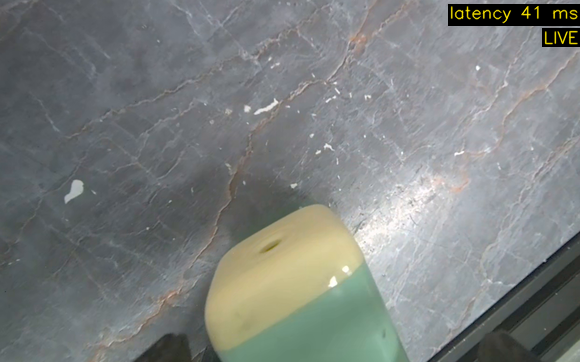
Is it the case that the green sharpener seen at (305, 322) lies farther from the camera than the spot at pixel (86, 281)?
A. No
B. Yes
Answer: A
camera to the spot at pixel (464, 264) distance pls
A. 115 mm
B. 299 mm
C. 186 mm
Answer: C
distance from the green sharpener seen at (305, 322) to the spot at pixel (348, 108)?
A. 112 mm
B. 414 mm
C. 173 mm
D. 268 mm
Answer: A
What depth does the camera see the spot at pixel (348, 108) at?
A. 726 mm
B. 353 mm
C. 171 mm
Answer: C
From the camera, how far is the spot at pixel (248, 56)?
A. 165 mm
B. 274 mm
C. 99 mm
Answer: A
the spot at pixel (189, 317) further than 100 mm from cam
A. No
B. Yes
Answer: B
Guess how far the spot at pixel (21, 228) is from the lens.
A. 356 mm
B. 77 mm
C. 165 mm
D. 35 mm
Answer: C
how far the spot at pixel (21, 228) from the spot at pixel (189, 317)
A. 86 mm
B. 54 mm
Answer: A
